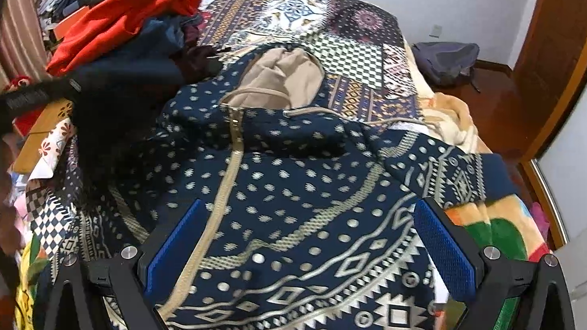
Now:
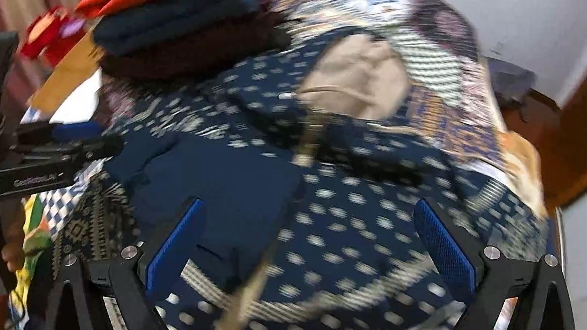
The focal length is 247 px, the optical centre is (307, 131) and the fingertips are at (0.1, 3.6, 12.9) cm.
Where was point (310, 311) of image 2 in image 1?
[247, 257]
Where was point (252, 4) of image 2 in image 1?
[180, 43]
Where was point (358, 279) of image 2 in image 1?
[287, 228]
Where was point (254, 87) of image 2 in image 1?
[191, 106]
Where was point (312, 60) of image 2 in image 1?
[237, 77]
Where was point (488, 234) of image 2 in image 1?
[405, 172]
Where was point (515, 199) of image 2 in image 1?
[436, 142]
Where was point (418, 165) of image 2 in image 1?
[331, 135]
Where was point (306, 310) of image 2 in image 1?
[243, 258]
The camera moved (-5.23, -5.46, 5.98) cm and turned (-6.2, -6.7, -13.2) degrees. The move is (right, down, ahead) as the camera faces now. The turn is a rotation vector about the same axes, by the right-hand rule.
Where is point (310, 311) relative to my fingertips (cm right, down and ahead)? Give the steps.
In image 1: (247, 257)
Lens distortion: too large to triangulate
Estimated depth ≈ 14.3 cm
Right of the camera ≈ 0.2 cm
Down from the camera ≈ 12.9 cm
Offset = (right, down, depth) − fingertips = (0.2, 12.9, 14.3) − (0.1, 3.6, 12.9) = (0.1, 9.3, 1.4) cm
Would the fingertips close on that exact spot? no
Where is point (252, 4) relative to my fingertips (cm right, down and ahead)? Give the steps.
In image 1: (180, 43)
Lens distortion: too large to triangulate
Estimated depth ≈ 27.1 cm
Right of the camera ≈ -6.8 cm
Down from the camera ≈ -15.7 cm
Offset = (right, down, depth) − fingertips = (-6.8, -15.7, 27.1) − (0.1, 3.6, 12.9) = (-6.9, -19.3, 14.2) cm
Would the fingertips close on that exact spot? no
